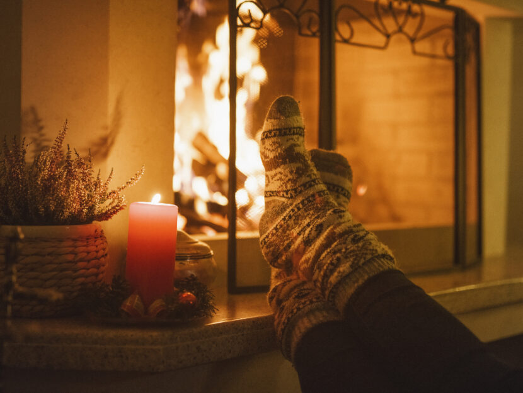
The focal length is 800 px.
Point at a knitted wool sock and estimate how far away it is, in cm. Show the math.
Position in the image: (310, 215)
Edge pixels: (269, 109), (348, 298)
Span in pixels = √((348 − 269)² + (298 − 109)²) = 205 px
Real span ≈ 29.8 cm
Depth = focal length × real span / span in pixels = 800 × 29.8 / 205 = 116.3 cm
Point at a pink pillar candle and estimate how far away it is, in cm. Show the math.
Position in the image: (152, 249)
Edge pixels: (147, 306), (153, 203)
Span in pixels = √((153 − 147)² + (306 − 203)²) = 103 px
Real span ≈ 14.6 cm
Depth = focal length × real span / span in pixels = 800 × 14.6 / 103 = 113.4 cm
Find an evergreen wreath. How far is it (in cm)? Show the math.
Position in the image: (173, 301)
Edge pixels: (80, 297), (213, 301)
Span in pixels = √((213 − 80)² + (301 − 297)²) = 133 px
Real span ≈ 18.8 cm
Depth = focal length × real span / span in pixels = 800 × 18.8 / 133 = 113.1 cm
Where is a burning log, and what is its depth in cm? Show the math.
Position in the image: (215, 158)
Edge pixels: (195, 136), (242, 186)
Span in pixels = √((242 − 195)² + (186 − 136)²) = 69 px
Real span ≈ 13.2 cm
Depth = focal length × real span / span in pixels = 800 × 13.2 / 69 = 153.0 cm
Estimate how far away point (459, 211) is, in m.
1.628
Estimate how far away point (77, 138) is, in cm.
122.2
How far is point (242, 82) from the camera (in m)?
1.354
